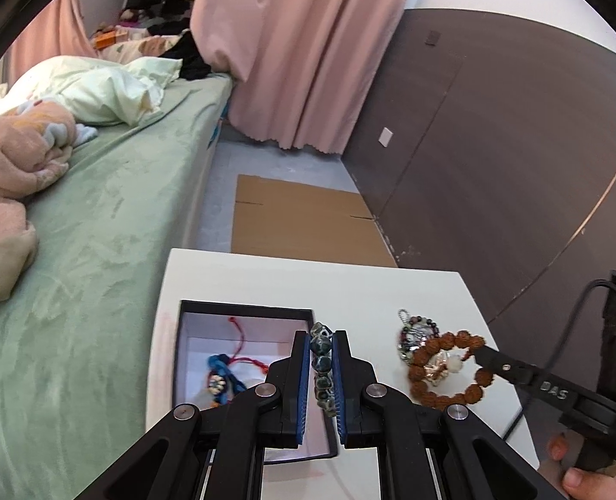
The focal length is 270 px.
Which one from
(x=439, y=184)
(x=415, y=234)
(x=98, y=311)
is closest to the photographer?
(x=98, y=311)

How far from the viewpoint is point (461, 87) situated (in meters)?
0.746

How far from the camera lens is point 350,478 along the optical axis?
0.156m

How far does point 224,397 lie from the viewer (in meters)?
0.156

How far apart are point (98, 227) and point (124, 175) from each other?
0.436 feet

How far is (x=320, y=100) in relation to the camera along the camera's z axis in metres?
1.345

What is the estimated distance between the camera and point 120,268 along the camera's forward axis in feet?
0.777

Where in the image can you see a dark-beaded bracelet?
(322, 374)

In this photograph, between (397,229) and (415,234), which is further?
(397,229)

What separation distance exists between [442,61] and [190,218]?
3.794 feet

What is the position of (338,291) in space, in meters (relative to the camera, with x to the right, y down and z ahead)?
(0.036, 0.048, 0.306)

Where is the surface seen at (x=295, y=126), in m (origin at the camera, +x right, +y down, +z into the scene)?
(-0.075, -0.726, 1.437)

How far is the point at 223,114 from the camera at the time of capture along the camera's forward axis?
45.49 inches

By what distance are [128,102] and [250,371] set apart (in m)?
0.588

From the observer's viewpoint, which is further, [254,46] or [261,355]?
[254,46]

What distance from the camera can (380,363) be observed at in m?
0.250

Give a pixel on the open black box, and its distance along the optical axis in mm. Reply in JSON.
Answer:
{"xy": [248, 309], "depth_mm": 193}

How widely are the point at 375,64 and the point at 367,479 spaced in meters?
1.704

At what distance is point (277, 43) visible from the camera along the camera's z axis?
1.073 m
